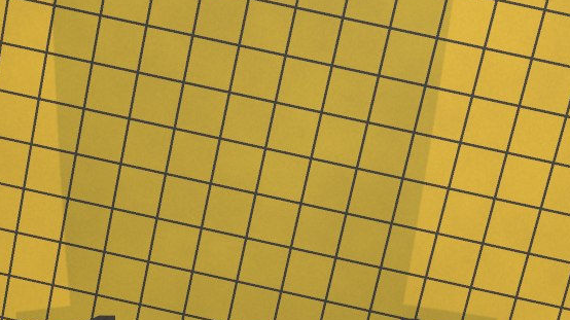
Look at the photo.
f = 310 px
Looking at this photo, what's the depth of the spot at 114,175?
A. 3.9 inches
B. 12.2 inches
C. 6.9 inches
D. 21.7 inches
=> A
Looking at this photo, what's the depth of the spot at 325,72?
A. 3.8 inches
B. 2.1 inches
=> A
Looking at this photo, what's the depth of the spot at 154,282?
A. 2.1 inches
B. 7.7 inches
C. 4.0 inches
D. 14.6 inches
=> C
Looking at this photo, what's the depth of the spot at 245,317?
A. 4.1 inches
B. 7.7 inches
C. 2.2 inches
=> A
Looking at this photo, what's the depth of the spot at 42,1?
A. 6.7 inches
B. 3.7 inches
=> B
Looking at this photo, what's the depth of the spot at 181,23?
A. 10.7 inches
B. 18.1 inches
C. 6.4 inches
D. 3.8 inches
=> D
